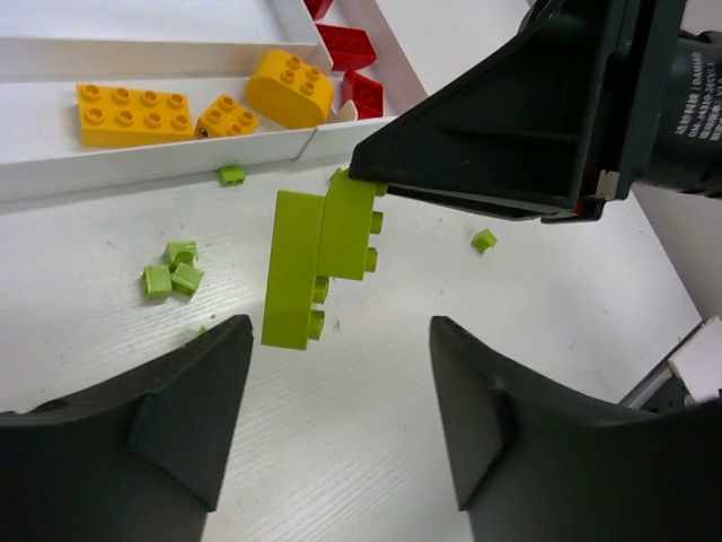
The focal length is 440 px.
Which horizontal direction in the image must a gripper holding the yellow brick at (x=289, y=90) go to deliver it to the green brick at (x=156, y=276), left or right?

left

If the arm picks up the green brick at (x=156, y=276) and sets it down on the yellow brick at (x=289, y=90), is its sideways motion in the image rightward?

yes

